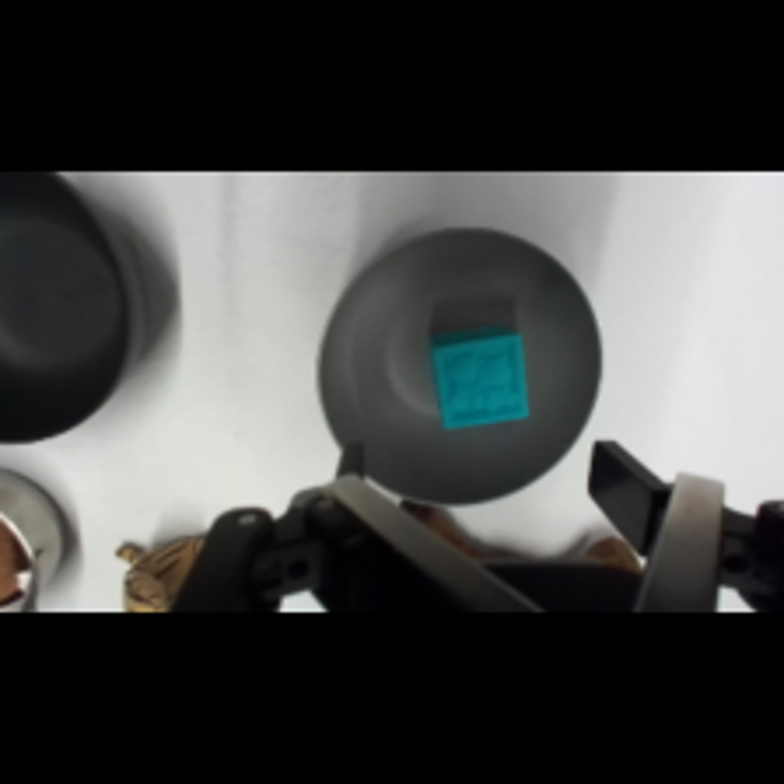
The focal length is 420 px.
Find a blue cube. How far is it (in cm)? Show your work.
Pixel: (481, 376)
Edges: (475, 335), (487, 421)
Apparent size = √((487 - 475)² + (421 - 335)²) = 87 px
True size ≈ 5.9 cm
Depth = focal length × true size / apparent size = 420 × 5.9 / 87 = 28.5 cm
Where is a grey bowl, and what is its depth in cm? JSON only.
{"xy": [376, 372], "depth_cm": 31.2}
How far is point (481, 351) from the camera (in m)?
0.28
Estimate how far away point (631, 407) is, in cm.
33.0
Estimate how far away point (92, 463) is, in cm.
33.2
